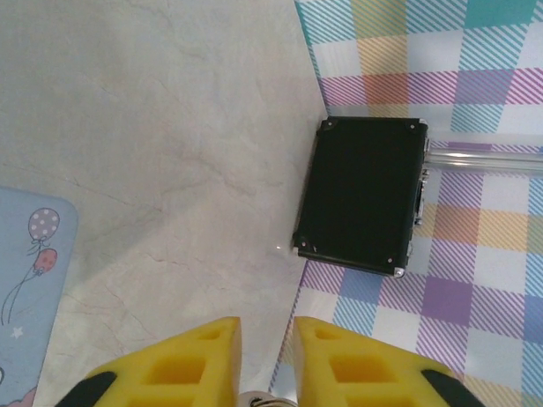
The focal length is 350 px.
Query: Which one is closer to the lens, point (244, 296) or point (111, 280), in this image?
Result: Point (111, 280).
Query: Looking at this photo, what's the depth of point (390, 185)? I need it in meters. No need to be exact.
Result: 0.64 m.
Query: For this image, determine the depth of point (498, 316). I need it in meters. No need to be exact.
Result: 0.68 m.
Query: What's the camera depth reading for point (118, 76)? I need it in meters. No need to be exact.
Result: 0.29 m.
